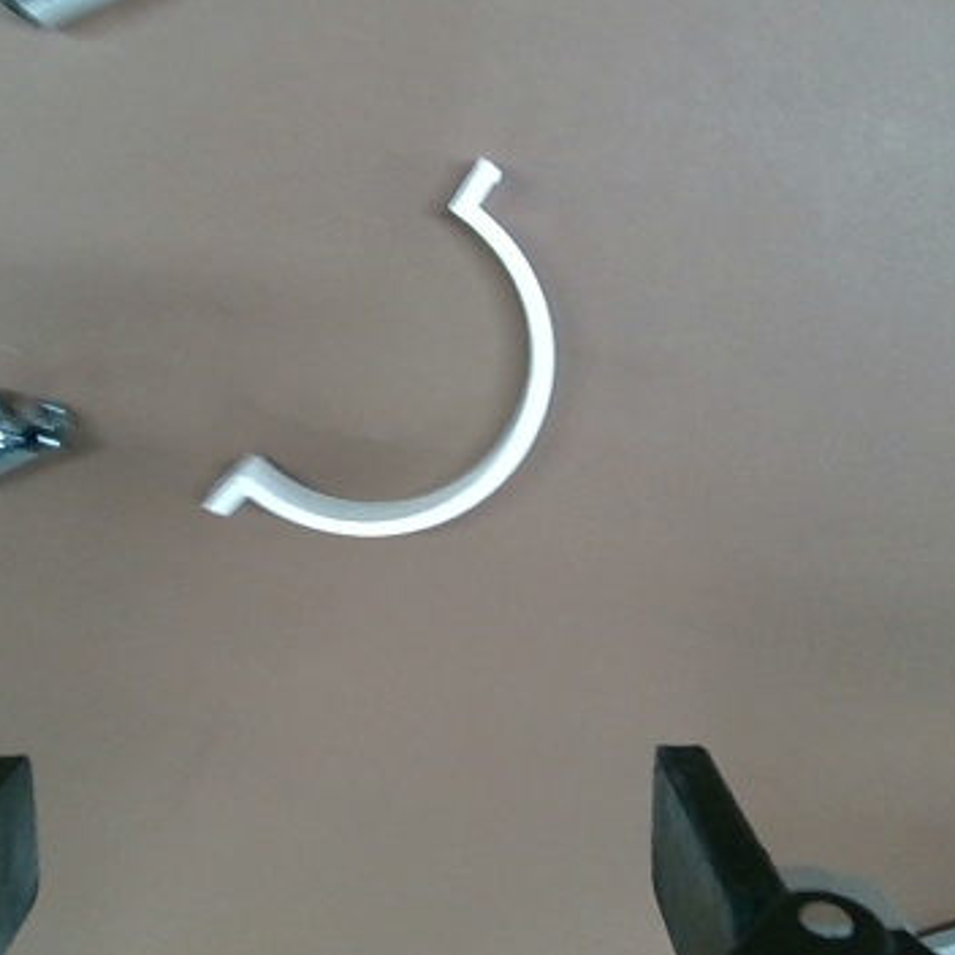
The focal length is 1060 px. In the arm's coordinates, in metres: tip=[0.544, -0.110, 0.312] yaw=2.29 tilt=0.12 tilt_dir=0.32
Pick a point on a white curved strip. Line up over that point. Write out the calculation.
White curved strip: at (259, 481)
Spot straight below the gripper: (424, 379)
Offset right in the picture ~ -0.074 m
Offset up in the picture ~ -0.042 m
Picture right, in the arm's axes = (cos(yaw), sin(yaw)) = (cos(2.29), sin(2.29)) = (-0.659, 0.752)
Picture up, in the arm's axes = (-sin(yaw), cos(yaw)) = (-0.752, -0.659)
Move = offset right * picture right + offset up * picture up = -0.074 * (-0.659, 0.752) + (-0.042) * (-0.752, -0.659) = (0.080, -0.028) m
Target = tip + move = (0.544, -0.110) + (0.080, -0.028) = (0.624, -0.138) m
Distance to move = sqrt(0.080**2 + (-0.028)**2) = 0.085 m
Lined up already (within 0.02 m)? 0.085 >= 0.02, so no
